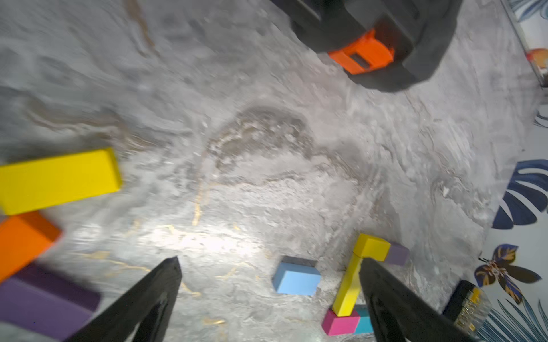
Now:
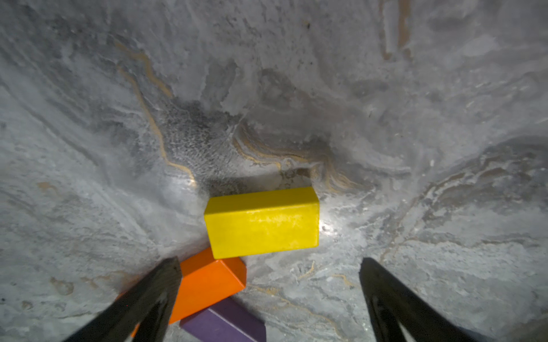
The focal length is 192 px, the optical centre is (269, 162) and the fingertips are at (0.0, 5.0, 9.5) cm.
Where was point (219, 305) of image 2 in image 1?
[29, 276]
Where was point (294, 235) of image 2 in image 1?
[91, 183]
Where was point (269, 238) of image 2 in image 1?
[65, 187]
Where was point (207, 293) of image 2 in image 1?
[6, 258]
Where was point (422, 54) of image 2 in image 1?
[167, 54]
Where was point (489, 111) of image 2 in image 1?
[227, 90]
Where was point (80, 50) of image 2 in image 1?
out of view
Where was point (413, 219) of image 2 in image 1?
[209, 168]
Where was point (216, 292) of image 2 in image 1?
[16, 255]
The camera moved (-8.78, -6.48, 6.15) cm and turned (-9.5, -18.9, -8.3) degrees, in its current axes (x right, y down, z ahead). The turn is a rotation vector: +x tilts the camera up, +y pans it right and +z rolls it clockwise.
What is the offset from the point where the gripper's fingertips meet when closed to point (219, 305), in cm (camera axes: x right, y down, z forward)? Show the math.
Same point in image 1: (29, 276)
Lens distortion: small
With the camera's turn undone = (29, 276) rotated by (9.5, 18.9, 8.3) degrees = (148, 193)
Disparity in y = 193 − 305 = -112 px
Pixels from centre = 193 − 162 = 31 px
Depth = (focal length × move down − pixels from centre × move ahead) / disparity = (192 × (-6.48) − 31 × 6.15) / (-112) = (-1244.16 − 190.65) / (-112) = -1434.81 / (-112) = 12.8 cm
Right of the camera ≈ -3.4 cm
Down from the camera ≈ 8.9 cm
From the fingertips = (right, down, depth) − fingertips = (-3.4, 8.9, 12.8) − (0.0, 5.0, 9.5) = (-3.4, 3.9, 3.3) cm
Would closing now pinch that exact spot? no
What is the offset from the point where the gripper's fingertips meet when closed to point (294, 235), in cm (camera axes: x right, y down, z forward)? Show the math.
Same point in image 1: (91, 183)
Lens distortion: small
With the camera's turn undone = (91, 183) rotated by (9.5, 18.9, 8.3) degrees = (184, 133)
Disparity in x = 184 − 294 = -110 px
Pixels from centre = 184 − 269 = -85 px
Depth = (focal length × move right − pixels from centre × move ahead) / disparity = (192 × (-8.78) − (-85) × 6.15) / (-110) = (-1685.76 − (-522.75)) / (-110) = -1163.01 / (-110) = 10.6 cm
Right of the camera ≈ 1.4 cm
Down from the camera ≈ 3.8 cm
From the fingertips = (right, down, depth) − fingertips = (1.4, 3.8, 10.6) − (0.0, 5.0, 9.5) = (1.4, -1.2, 1.1) cm
Would closing now pinch that exact spot? no
